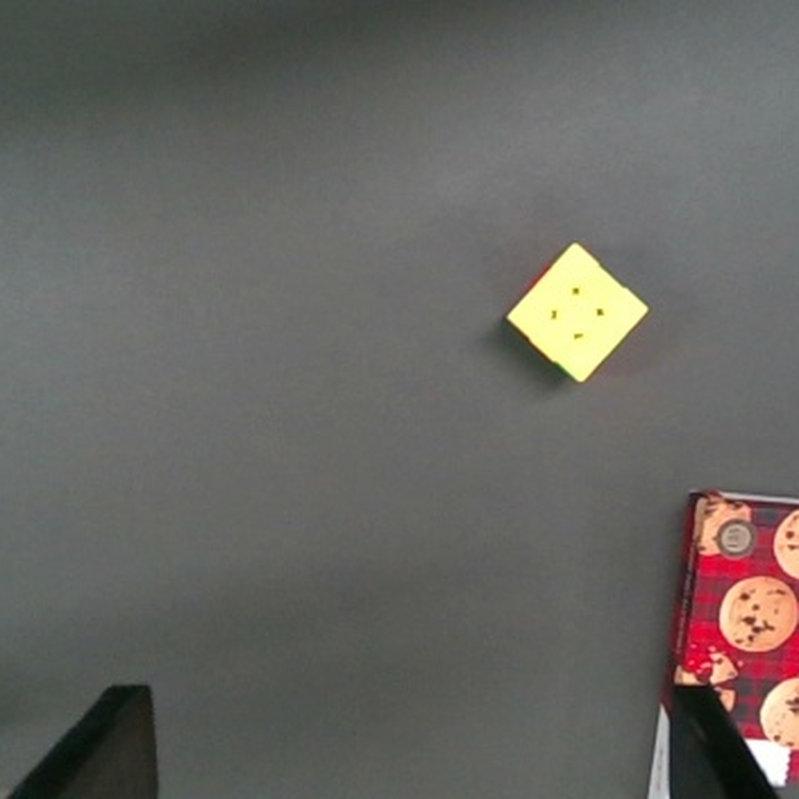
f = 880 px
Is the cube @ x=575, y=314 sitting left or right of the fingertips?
right
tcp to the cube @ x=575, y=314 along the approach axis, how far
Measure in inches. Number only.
13.3
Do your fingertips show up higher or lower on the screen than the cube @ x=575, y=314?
lower
